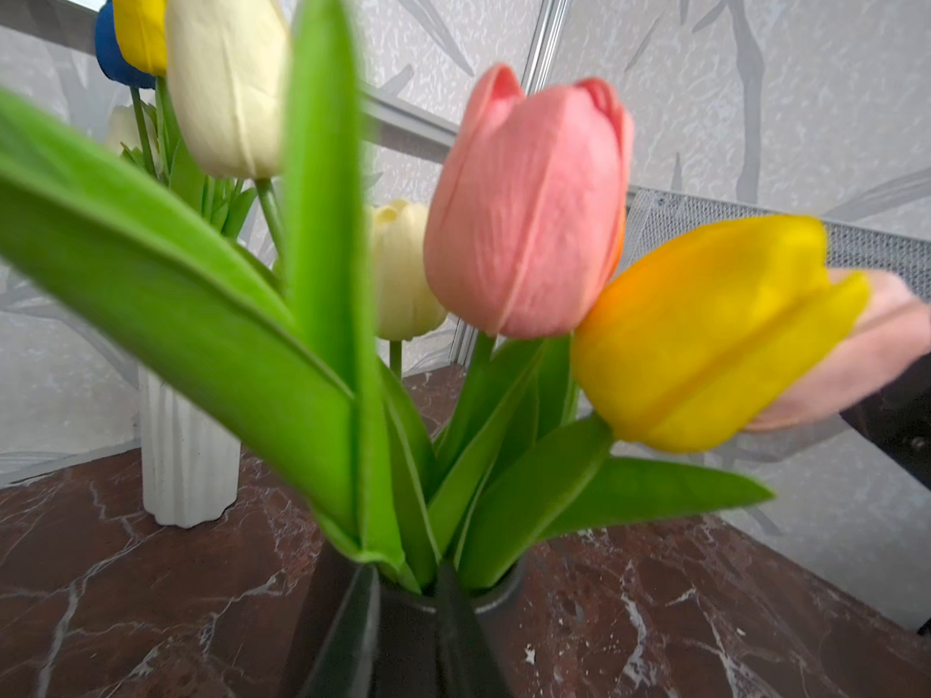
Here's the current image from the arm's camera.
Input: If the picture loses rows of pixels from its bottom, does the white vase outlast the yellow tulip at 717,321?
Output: No.
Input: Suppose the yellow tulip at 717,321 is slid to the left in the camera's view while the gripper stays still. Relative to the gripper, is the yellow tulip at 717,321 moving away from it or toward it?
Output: Toward it.
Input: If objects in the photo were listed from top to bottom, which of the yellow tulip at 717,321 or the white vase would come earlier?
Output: The yellow tulip.
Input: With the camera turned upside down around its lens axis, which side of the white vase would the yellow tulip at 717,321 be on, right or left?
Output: Left.
